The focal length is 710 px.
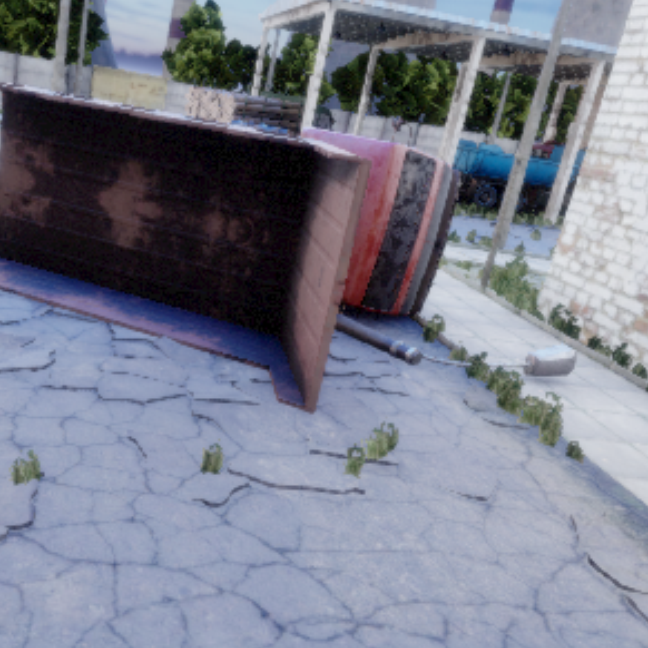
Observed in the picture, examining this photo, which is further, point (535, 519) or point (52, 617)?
point (535, 519)

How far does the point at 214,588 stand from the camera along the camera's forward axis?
542 cm

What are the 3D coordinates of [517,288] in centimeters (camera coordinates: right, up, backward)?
(432, 87, -1754)

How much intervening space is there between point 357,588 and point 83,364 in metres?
4.68

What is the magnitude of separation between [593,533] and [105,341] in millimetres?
6281

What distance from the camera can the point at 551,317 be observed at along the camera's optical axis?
1606cm

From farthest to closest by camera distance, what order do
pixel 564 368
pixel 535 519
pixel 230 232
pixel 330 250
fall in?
pixel 564 368 > pixel 230 232 > pixel 330 250 > pixel 535 519

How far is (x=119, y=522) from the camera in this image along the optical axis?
5.88 m

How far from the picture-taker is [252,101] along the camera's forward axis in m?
32.7

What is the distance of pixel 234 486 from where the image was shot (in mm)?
6744

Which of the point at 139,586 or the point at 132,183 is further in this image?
the point at 132,183

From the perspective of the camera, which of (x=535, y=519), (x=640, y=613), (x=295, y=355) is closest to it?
(x=640, y=613)

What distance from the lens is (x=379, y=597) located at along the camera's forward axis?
5870 mm

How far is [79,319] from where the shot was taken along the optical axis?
10.2 metres

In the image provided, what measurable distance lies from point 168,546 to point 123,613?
0.87 metres

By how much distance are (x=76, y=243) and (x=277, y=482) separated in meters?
6.57

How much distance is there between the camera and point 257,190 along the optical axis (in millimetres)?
10682

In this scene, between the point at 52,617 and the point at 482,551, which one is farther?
the point at 482,551

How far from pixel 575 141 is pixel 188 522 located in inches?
1336

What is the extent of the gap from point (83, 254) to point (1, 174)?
2.08 metres

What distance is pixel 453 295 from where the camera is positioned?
17.3m

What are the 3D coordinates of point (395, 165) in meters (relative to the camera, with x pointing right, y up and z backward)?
(1.09, 2.65, -12.16)

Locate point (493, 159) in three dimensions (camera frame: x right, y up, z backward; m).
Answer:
(8.20, 8.41, -37.84)
